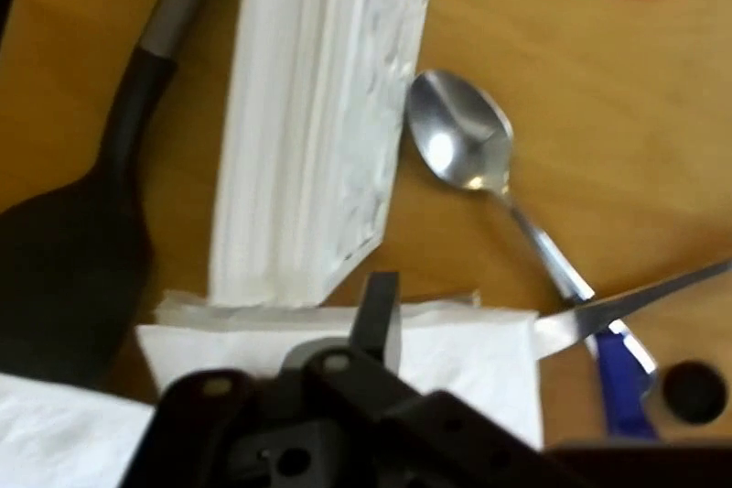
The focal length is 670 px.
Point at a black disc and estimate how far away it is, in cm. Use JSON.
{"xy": [694, 393], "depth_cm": 33.8}
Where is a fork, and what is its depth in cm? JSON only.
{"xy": [692, 278], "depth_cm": 33.6}
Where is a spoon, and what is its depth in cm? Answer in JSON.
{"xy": [458, 128], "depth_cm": 32.2}
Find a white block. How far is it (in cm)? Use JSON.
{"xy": [317, 96], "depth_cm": 17.0}
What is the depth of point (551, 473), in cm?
8.1
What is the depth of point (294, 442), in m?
0.112
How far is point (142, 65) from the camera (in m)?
0.304
